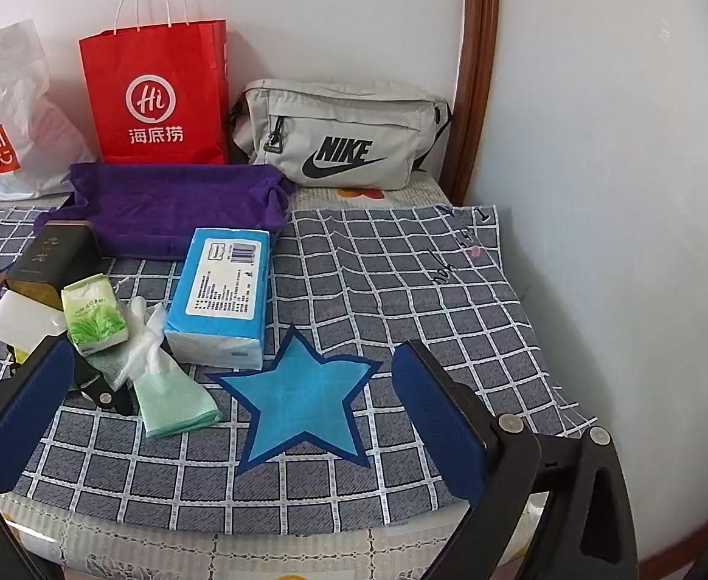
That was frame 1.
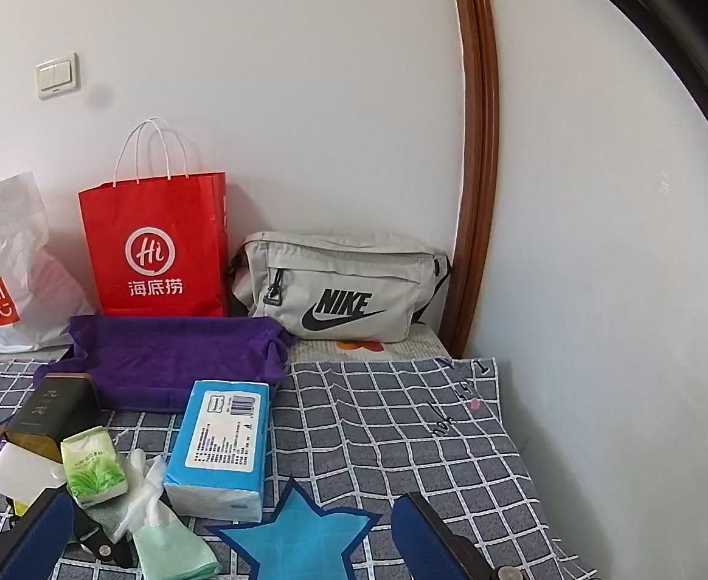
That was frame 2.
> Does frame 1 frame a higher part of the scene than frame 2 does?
No.
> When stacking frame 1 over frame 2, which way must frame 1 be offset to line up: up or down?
Down.
